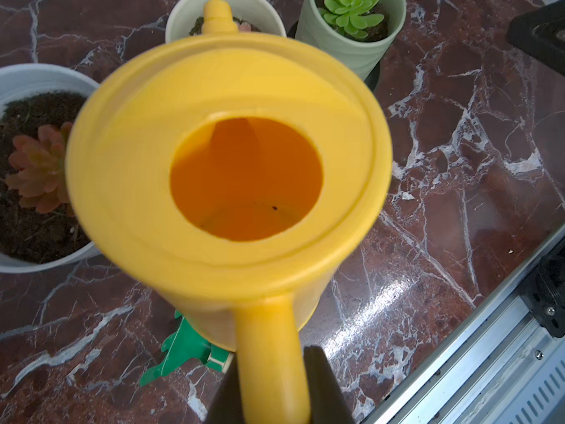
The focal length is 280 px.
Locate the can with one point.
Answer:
(227, 150)

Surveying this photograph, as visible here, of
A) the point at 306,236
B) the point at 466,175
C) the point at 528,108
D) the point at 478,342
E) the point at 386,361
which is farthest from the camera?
the point at 528,108

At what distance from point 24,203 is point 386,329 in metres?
0.35

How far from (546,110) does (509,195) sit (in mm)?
151

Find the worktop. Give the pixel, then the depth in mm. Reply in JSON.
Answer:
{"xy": [463, 150], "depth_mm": 376}

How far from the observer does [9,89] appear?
190 millimetres

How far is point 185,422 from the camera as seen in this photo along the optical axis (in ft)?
0.90

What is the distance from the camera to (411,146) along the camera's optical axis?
364mm

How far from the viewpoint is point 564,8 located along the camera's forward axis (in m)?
0.18

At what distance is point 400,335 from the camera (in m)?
0.32

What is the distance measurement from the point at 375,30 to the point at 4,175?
13.86 inches

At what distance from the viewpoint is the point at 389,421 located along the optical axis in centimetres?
30.6

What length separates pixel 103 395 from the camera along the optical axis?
0.27 m

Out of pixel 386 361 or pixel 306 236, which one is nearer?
pixel 306 236

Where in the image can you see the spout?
[217,15]

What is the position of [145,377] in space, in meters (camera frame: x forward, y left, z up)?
(0.273, 0.133, -0.151)

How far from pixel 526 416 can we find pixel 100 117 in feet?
1.58

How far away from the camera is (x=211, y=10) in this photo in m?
0.09

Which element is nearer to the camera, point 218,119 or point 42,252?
point 218,119

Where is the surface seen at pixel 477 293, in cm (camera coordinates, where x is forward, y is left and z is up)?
(34.6, -23.9, -9.3)
